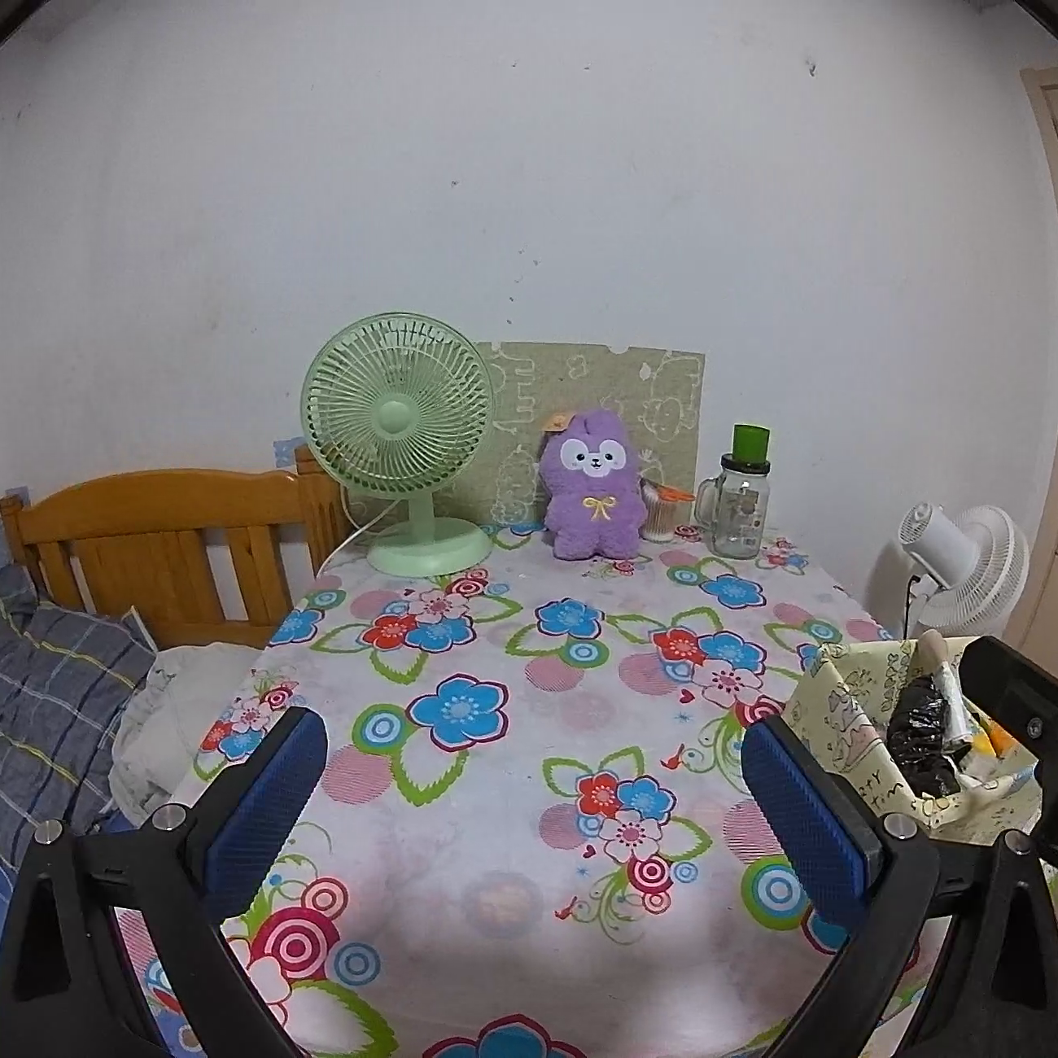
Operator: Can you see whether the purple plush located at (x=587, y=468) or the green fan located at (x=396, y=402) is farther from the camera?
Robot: The purple plush
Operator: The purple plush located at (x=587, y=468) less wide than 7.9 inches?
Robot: Yes
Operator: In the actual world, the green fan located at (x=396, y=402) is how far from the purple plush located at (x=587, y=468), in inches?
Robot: 11.0 inches
